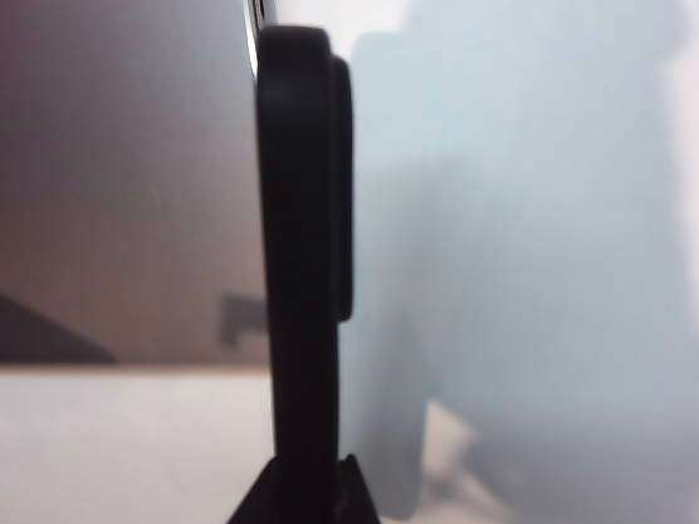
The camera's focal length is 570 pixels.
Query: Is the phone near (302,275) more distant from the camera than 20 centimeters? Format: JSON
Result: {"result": false}
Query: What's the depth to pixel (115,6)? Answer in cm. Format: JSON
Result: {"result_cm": 20.4}
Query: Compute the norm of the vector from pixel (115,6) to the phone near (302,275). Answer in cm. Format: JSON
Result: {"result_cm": 17.3}
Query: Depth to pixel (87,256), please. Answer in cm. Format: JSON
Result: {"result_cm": 22.4}
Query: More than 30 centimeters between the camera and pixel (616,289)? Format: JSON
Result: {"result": false}
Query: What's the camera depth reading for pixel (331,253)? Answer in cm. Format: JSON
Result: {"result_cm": 7.8}
